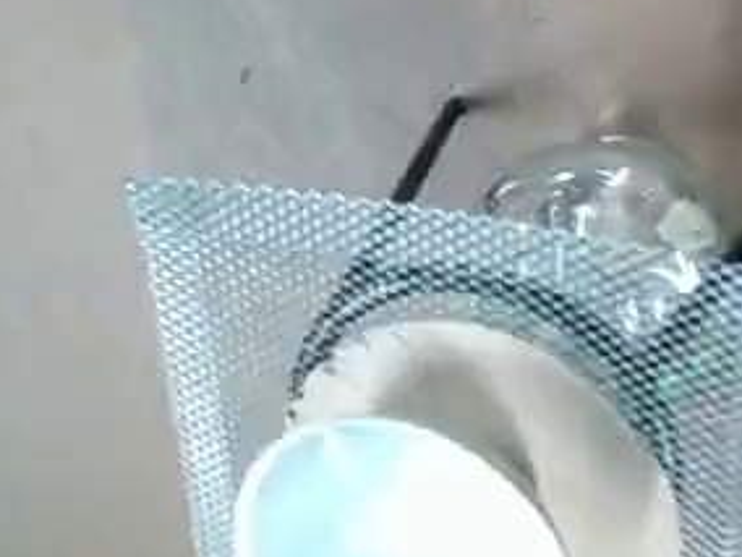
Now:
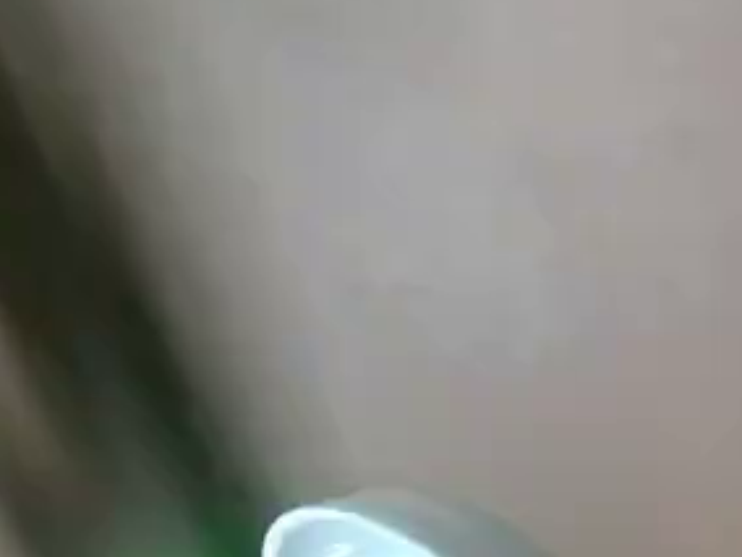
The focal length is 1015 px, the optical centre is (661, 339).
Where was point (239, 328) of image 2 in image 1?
out of view
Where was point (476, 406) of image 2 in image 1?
out of view
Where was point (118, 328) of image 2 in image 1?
out of view
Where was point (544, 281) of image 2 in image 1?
out of view
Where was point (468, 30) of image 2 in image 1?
out of view
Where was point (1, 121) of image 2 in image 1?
out of view
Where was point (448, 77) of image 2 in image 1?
out of view
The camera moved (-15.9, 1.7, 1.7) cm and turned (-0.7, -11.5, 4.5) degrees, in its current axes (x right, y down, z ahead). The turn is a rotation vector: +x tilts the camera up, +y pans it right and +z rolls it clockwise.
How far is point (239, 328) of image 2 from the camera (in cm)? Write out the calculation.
In image 1: out of view, so can't triangulate
Depth ≈ 49.0 cm
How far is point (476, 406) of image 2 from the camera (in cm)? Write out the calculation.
In image 1: out of view, so can't triangulate
Depth ≈ 46.1 cm
